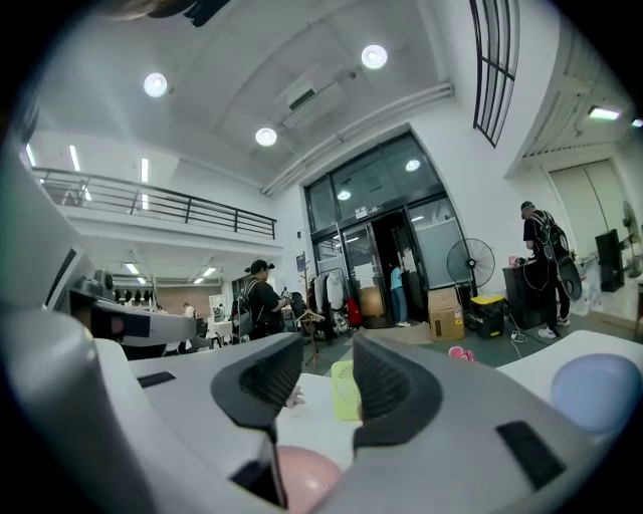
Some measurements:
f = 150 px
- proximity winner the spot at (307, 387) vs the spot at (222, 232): The spot at (307, 387).
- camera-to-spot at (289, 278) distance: 15 ft.
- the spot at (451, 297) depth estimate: 7 ft.
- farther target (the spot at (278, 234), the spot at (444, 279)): The spot at (278, 234).
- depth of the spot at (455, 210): 8 ft.
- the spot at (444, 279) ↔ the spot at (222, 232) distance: 17 ft.
